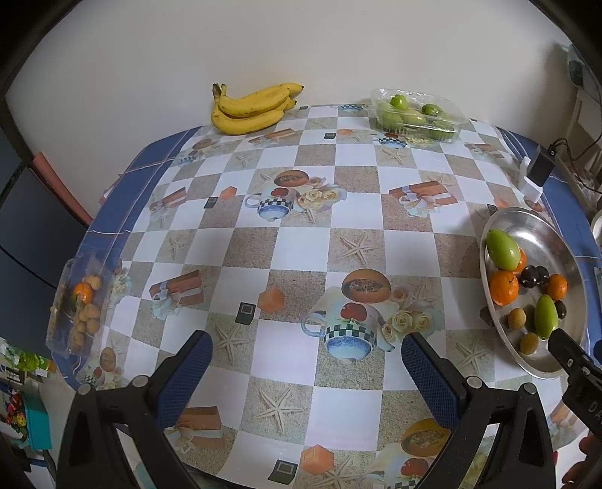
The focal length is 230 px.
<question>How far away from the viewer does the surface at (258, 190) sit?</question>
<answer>approximately 0.336 m</answer>
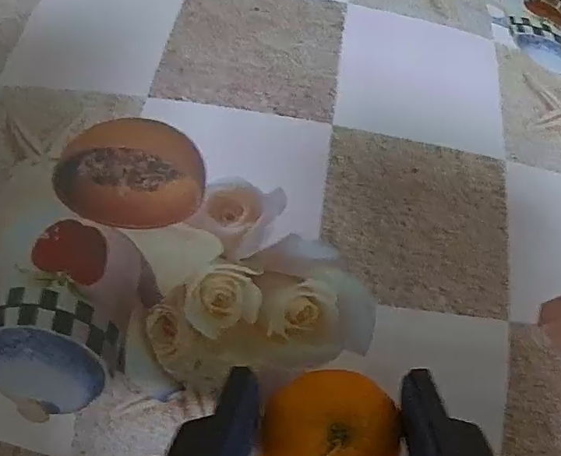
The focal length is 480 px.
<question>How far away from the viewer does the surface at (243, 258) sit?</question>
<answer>approximately 0.146 m</answer>
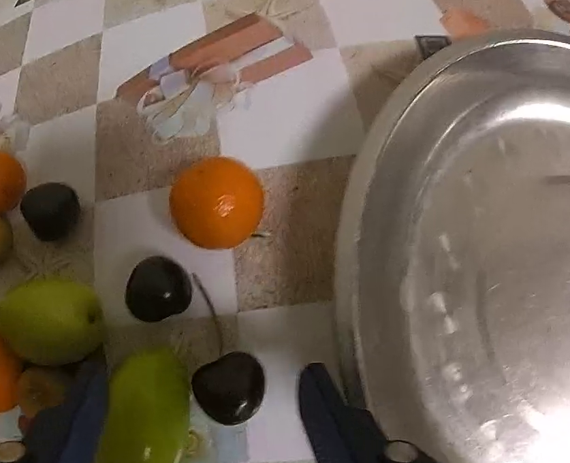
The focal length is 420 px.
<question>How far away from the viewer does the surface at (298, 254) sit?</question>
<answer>approximately 0.171 m</answer>
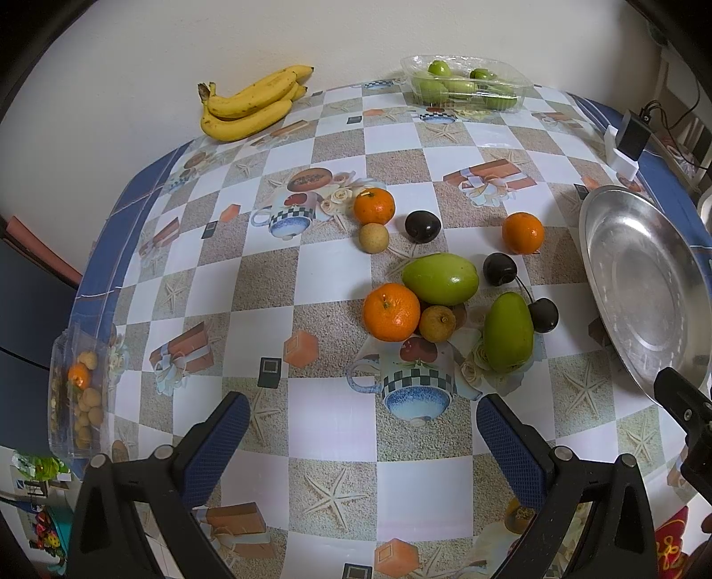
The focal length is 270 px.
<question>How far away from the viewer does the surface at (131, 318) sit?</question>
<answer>approximately 0.271 m</answer>
